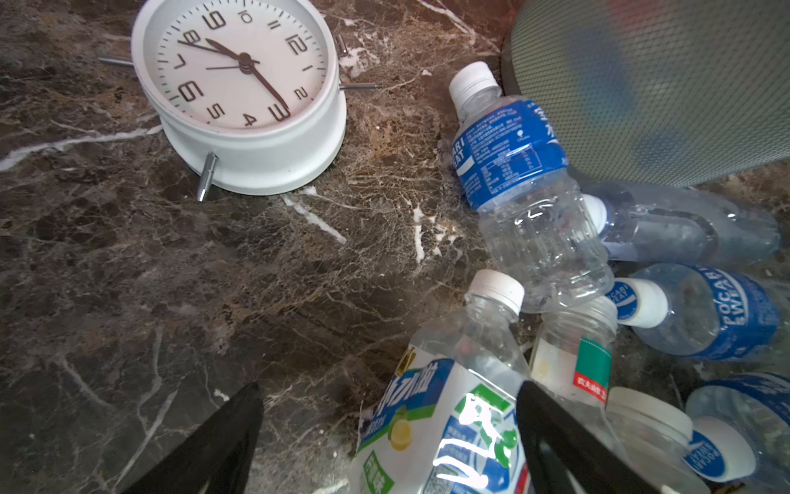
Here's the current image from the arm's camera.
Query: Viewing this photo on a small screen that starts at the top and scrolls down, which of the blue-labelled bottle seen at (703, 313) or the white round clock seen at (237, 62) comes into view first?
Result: The white round clock.
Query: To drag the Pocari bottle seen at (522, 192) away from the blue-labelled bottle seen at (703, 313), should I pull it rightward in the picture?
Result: No.
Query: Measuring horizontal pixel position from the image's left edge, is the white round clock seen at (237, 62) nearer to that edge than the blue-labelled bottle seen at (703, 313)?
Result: Yes.
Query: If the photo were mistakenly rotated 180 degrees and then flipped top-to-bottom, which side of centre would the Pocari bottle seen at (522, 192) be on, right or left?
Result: Left.
